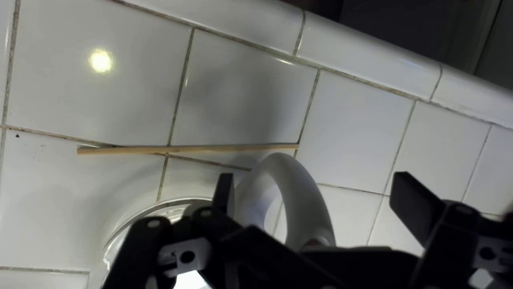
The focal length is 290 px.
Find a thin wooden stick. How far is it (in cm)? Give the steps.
Pixel: (178, 149)
Edges: (77, 151), (298, 147)
Size in the image = √((298 - 77)² + (151 - 147)²) = 221 px
Real size ≈ 18.1 cm
Distance = focal length × real size / size in the image = 290 × 18.1 / 221 = 23.8 cm
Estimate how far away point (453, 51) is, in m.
0.615
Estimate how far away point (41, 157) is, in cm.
22.0
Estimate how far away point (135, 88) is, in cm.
22.6
